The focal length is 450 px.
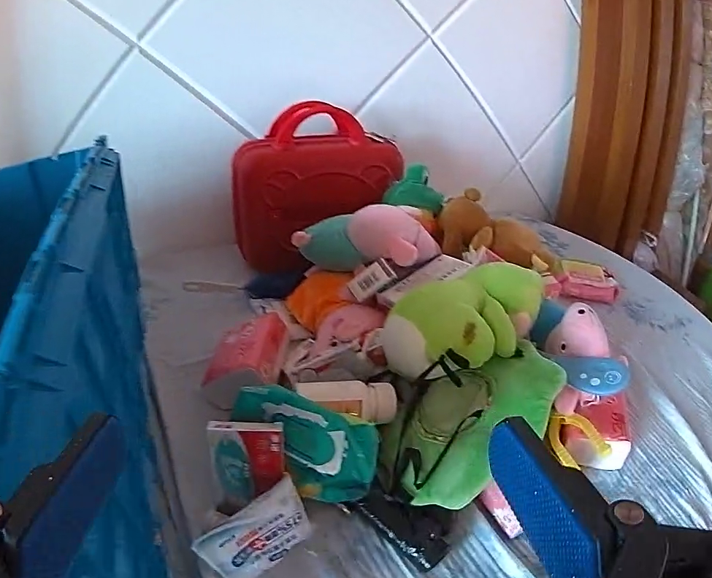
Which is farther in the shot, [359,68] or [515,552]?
[359,68]

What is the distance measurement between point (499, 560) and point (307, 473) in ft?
0.689

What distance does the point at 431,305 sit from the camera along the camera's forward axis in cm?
43.9

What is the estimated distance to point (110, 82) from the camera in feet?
2.100

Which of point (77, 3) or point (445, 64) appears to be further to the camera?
point (445, 64)

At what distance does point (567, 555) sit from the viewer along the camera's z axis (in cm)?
8.1

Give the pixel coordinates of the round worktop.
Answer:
(691, 373)

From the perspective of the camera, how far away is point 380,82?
2.782 feet

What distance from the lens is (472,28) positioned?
0.827 metres

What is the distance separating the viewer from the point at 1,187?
44.1 cm

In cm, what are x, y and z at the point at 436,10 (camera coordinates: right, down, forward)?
(18.1, -56.7, 78.6)

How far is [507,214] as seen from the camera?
3.607 ft

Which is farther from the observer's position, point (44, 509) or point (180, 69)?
point (180, 69)

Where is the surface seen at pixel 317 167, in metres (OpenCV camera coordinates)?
(-0.061, -0.198, 0.713)

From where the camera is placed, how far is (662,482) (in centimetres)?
42.4

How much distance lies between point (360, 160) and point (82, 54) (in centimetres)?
52.6

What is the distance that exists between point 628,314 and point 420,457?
1.928ft

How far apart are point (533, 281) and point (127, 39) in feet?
2.417
